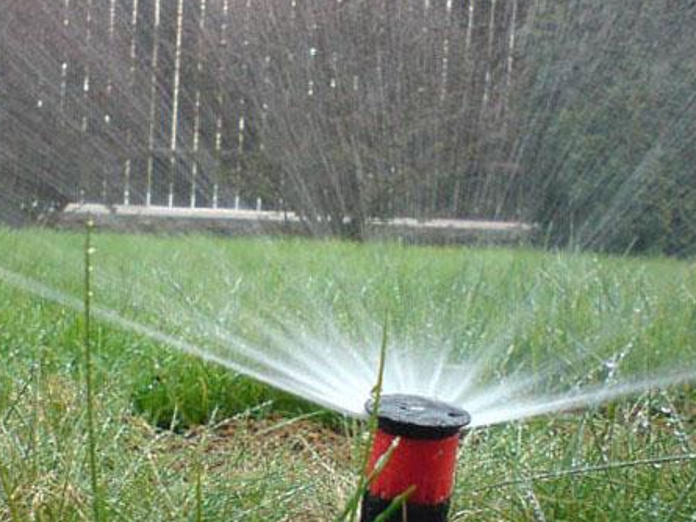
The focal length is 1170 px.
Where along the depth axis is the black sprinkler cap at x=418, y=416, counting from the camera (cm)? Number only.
53.9

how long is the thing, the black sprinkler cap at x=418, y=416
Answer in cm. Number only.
4.9

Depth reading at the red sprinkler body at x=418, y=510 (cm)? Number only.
55.6

